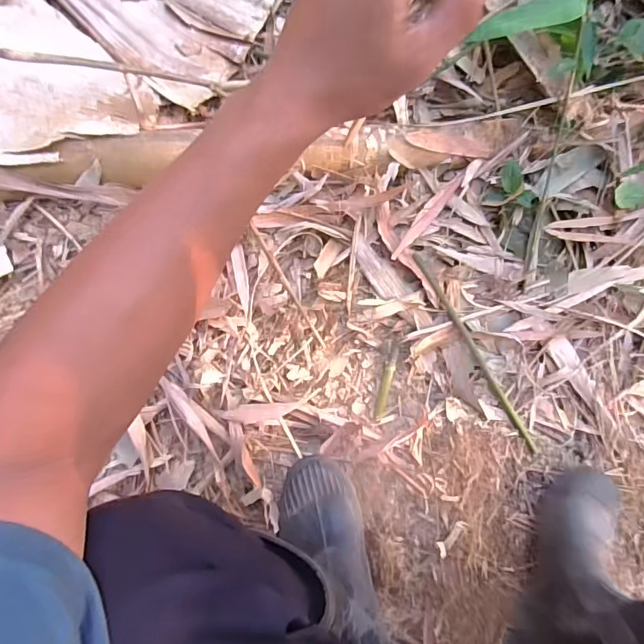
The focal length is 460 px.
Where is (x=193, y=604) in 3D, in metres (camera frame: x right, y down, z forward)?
(-0.060, 0.132, 0.229)

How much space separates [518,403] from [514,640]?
0.981ft

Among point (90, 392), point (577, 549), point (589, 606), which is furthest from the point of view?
point (577, 549)

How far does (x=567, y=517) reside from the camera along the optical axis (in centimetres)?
61.3

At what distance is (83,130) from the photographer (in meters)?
0.549

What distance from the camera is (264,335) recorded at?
616 millimetres

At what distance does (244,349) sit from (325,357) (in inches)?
4.30

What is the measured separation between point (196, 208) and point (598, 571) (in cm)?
62.5

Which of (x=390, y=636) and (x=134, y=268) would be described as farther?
(x=390, y=636)

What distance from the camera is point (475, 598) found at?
0.620 m

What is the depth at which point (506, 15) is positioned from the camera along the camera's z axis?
1.920 feet

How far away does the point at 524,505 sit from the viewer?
2.239ft

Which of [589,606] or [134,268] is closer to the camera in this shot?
[134,268]

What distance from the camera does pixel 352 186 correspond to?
2.078 ft

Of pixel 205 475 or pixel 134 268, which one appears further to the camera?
pixel 205 475

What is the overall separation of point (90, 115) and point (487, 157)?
0.536 metres

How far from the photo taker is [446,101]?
691mm

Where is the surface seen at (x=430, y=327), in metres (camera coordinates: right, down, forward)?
(0.153, 0.005, 0.647)

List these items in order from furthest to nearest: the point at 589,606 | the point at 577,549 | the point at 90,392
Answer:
the point at 577,549 → the point at 589,606 → the point at 90,392

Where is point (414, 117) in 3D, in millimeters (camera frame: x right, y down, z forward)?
(141, -311, 682)

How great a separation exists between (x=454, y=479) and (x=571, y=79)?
559 millimetres

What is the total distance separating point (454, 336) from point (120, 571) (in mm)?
515

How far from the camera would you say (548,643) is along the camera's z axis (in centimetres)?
56.0
